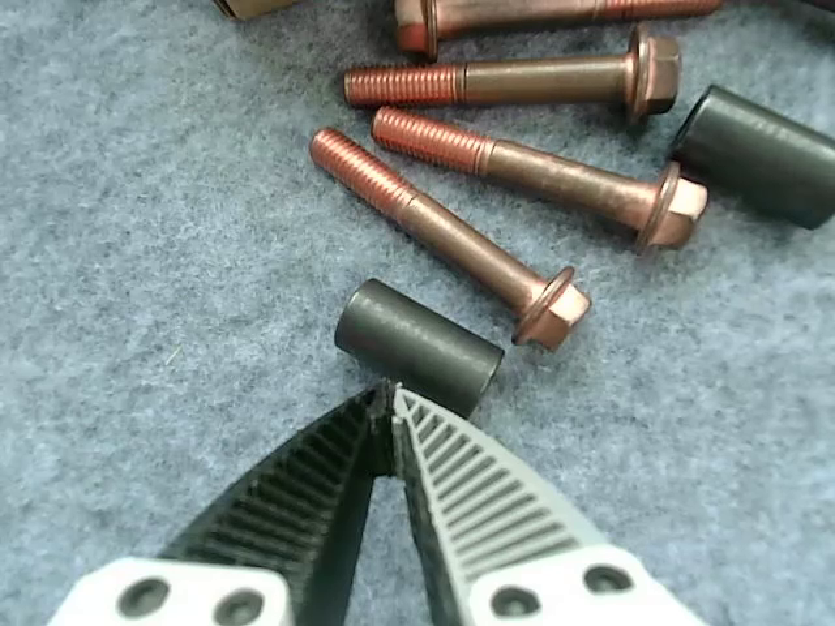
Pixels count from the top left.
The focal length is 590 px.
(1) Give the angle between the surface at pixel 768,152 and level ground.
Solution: Roughly 11 degrees.
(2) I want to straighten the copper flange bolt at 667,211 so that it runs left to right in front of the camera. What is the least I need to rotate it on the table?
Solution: Roughly 26 degrees.
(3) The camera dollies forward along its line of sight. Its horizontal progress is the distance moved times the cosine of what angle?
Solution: Roughly 81 degrees.
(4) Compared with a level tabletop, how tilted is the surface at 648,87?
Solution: Roughly 25 degrees.
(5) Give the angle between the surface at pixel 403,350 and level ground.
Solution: Roughly 15 degrees.
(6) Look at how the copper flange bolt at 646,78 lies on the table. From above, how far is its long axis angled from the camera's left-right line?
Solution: Roughly 0 degrees.
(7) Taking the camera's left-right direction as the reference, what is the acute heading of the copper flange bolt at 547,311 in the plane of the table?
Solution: Roughly 43 degrees.
